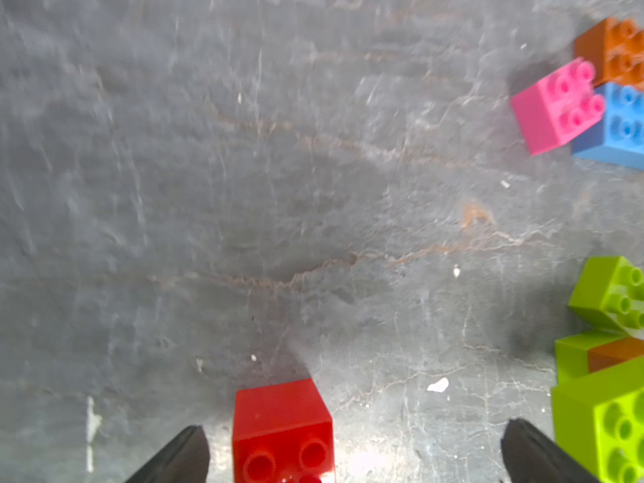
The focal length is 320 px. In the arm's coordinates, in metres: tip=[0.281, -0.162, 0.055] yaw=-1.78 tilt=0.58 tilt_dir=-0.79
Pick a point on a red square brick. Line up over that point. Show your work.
Red square brick: at (285, 460)
Spot straight below the gripper: (330, 408)
Offset right in the picture ~ -0.016 m
Offset up in the picture ~ -0.010 m
Picture right, in the arm's axes = (cos(yaw), sin(yaw)) = (cos(-1.78), sin(-1.78)) = (-0.208, -0.978)
Picture up, in the arm's axes = (-sin(yaw), cos(yaw)) = (0.978, -0.208)
Move = offset right * picture right + offset up * picture up = -0.016 * (-0.208, -0.978) + (-0.010) * (0.978, -0.208) = (-0.006, 0.018) m
New position = tip + move = (0.281, -0.162) + (-0.006, 0.018) = (0.275, -0.144) m
Distance to move = sqrt((-0.006)**2 + 0.018**2) = 0.019 m
Lined up to begin with (within 0.02 m)? 0.019 < 0.02, so yes
